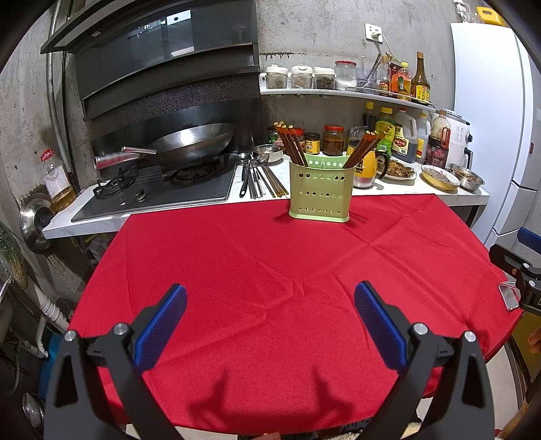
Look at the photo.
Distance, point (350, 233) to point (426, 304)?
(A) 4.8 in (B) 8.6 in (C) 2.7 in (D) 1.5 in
(B)
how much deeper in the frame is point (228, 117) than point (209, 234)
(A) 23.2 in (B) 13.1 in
(B)
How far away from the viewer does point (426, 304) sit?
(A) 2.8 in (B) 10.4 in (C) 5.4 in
(B)
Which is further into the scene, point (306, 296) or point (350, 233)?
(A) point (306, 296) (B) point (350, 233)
(B)
